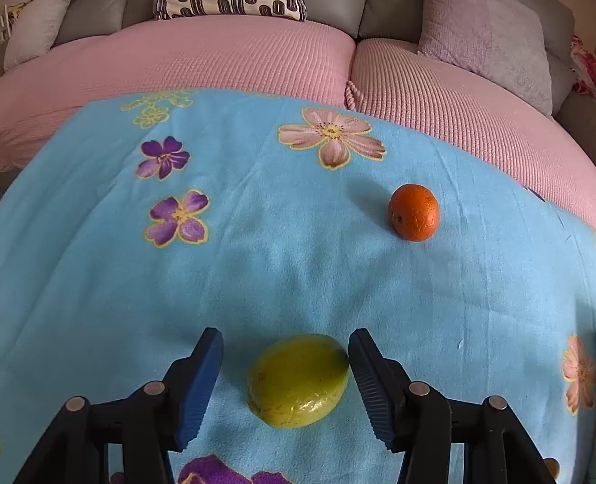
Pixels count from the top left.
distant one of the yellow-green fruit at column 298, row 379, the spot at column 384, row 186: the spot at column 384, row 186
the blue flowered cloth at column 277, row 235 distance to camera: 16.3 centimetres
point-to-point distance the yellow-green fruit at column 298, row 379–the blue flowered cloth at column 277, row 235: 8.7 centimetres
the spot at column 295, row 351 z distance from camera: 10.5 centimetres
